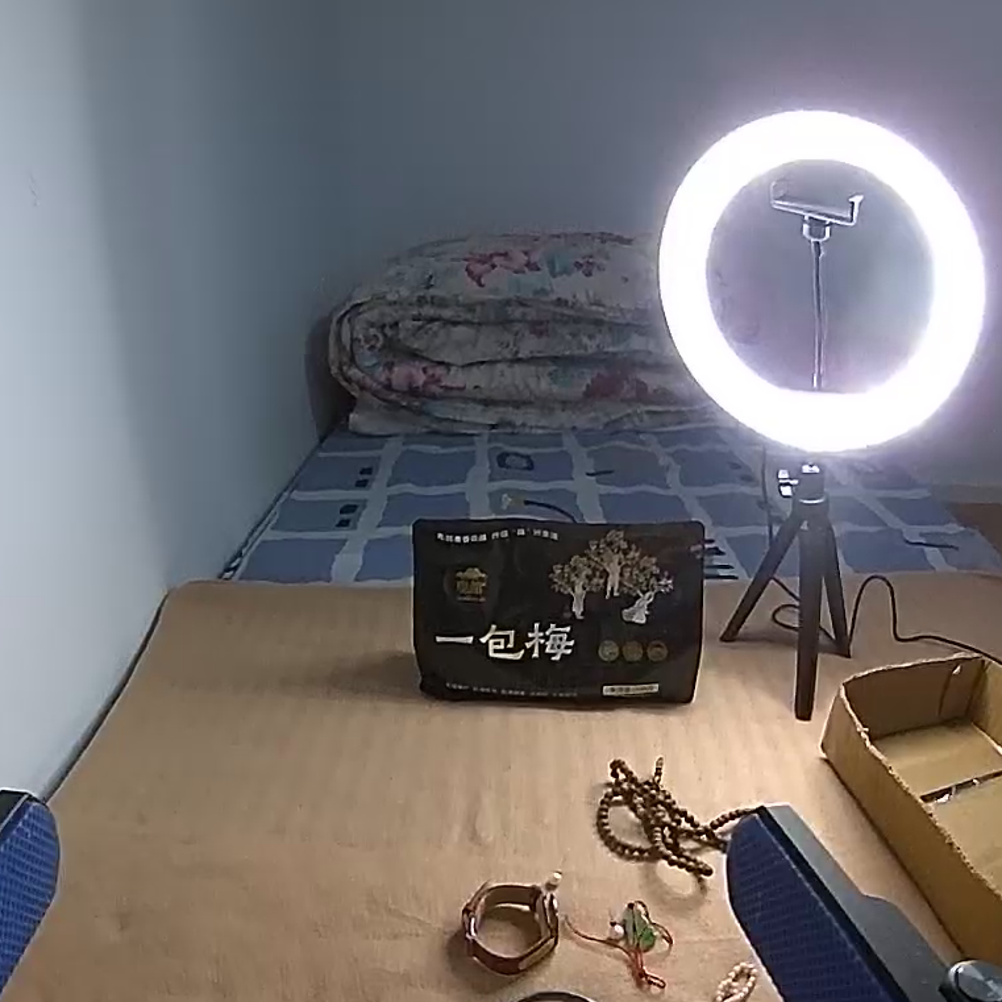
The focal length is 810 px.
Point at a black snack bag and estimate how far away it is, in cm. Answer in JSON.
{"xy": [561, 614], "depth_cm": 64.6}
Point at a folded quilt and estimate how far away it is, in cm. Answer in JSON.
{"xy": [502, 337], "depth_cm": 132.8}
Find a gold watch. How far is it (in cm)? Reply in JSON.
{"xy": [511, 923], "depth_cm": 45.8}
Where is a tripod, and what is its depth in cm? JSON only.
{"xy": [810, 547], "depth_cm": 60.5}
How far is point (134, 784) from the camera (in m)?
0.595
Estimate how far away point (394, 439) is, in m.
1.405
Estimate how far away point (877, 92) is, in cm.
138.1
